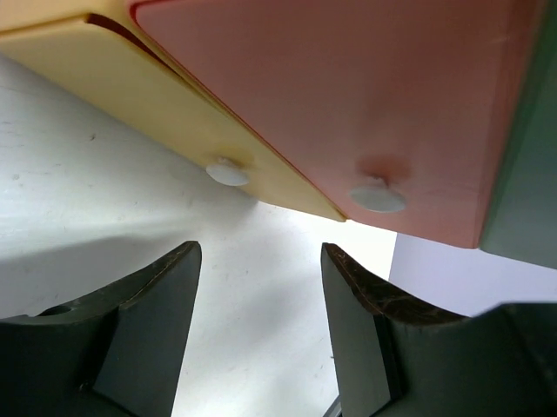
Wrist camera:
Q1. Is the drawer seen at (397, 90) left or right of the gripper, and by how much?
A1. 3.0 centimeters right, approximately.

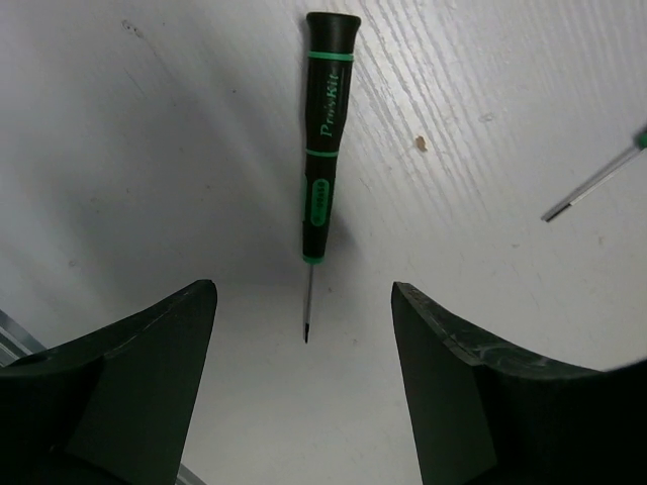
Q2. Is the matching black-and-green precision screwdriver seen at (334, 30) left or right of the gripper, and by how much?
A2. 1.1 centimeters right, approximately.

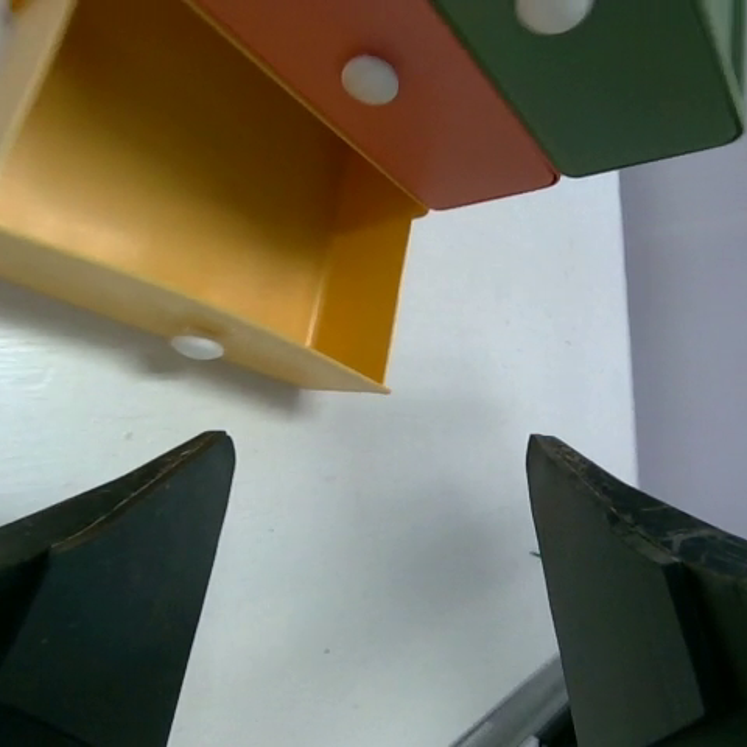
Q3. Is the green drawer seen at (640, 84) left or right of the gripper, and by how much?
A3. 8.9 centimeters right, approximately.

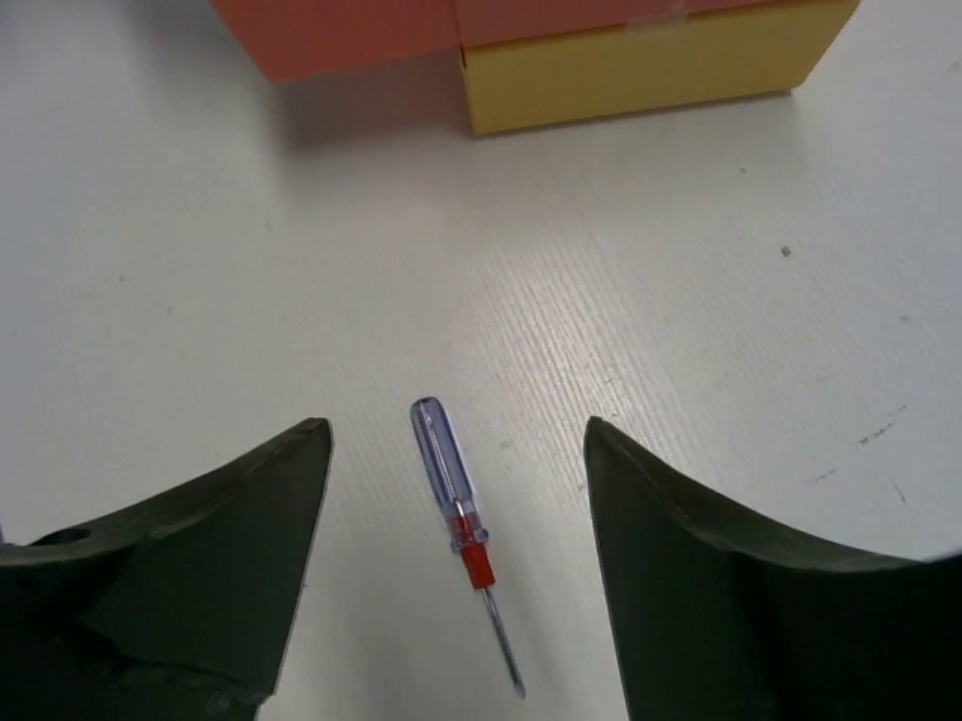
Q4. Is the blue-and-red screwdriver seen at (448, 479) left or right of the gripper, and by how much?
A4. 1.2 centimeters left, approximately.

